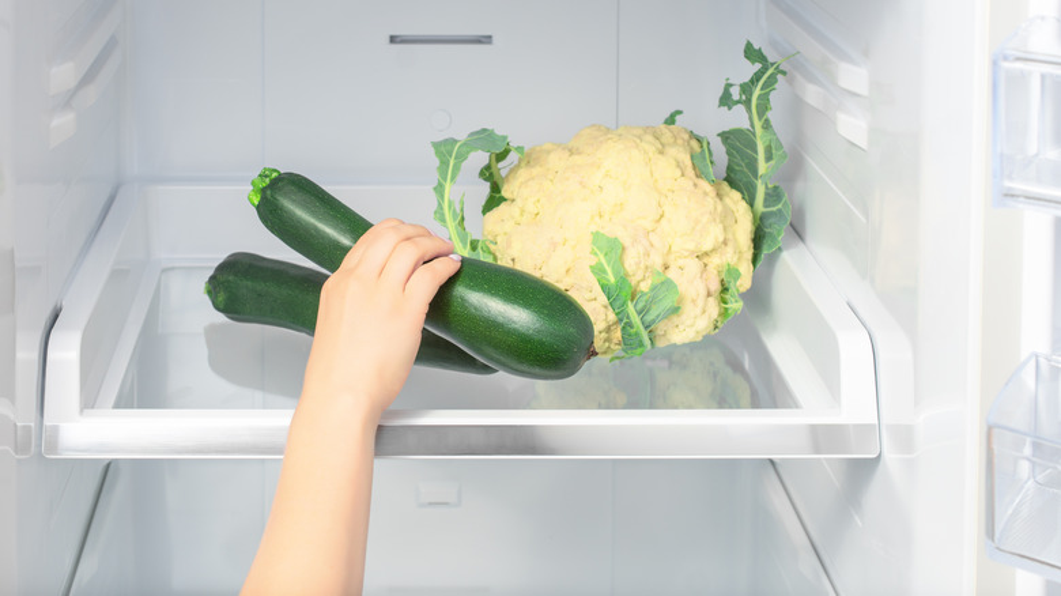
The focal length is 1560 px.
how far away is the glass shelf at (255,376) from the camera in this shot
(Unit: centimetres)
About 105.2 cm.
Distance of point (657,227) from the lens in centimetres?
About 103.6 cm.
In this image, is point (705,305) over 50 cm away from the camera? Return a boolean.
True
